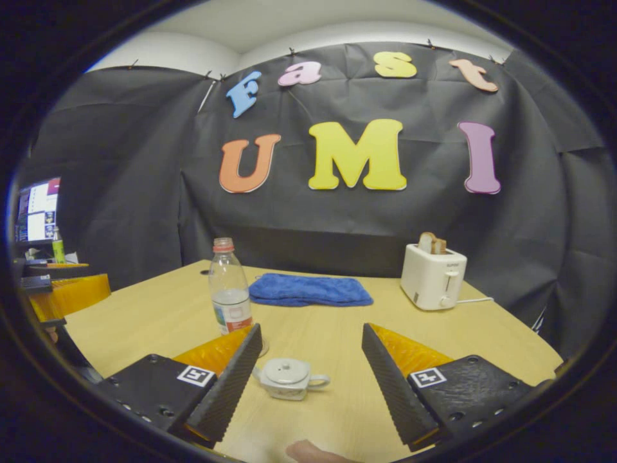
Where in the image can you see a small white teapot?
(288, 378)
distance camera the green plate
I can't see the green plate here.
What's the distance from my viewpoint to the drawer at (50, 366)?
This photo doesn't show any drawer.
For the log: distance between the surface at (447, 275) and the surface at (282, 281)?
About 464 millimetres.
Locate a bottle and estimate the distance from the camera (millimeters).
(229, 289), 260 millimetres
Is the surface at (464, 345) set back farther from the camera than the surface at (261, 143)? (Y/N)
N.
